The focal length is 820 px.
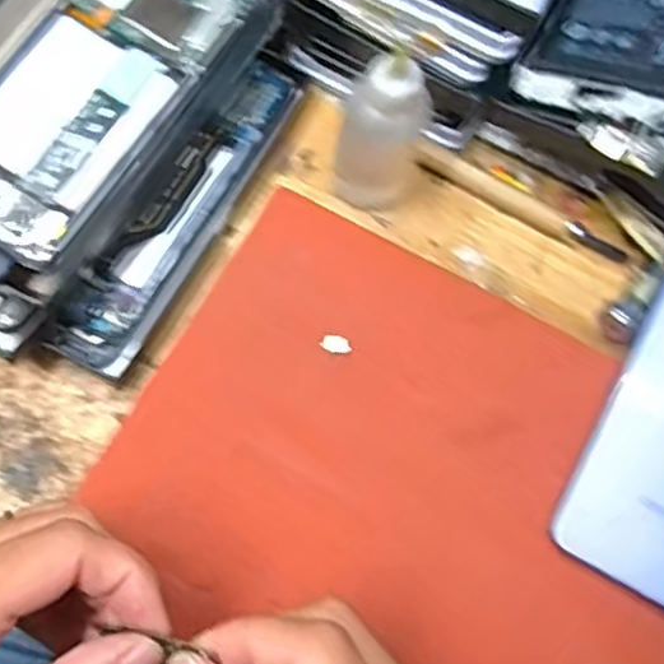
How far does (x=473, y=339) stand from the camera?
370 millimetres

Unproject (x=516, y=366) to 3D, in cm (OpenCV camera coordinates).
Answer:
(7.9, 1.4, 36.7)

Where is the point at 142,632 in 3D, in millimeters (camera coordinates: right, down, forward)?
(-59, 93, 256)

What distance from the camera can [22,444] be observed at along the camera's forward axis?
0.35 metres

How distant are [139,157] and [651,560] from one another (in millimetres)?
259

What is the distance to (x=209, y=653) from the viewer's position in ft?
0.83

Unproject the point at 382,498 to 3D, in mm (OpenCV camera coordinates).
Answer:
(20, 68, 347)

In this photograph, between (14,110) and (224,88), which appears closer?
(14,110)

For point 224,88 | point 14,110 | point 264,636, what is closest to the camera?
point 264,636

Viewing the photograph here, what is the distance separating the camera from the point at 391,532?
0.34 metres

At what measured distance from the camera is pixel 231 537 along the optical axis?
13.26 inches

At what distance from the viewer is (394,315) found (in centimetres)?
37.1

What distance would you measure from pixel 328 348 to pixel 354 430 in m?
0.04

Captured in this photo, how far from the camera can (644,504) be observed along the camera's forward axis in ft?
1.12

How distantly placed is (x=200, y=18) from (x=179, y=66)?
0.03 m

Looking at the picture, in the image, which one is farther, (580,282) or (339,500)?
(580,282)

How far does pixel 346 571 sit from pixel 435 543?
38 millimetres

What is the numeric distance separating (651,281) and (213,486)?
8.20 inches

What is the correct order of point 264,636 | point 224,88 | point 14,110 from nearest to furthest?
point 264,636, point 14,110, point 224,88

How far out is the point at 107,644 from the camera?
0.25 m

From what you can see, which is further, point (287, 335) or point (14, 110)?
point (287, 335)

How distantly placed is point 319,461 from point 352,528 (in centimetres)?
3.0

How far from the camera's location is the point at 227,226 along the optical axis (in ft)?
1.25
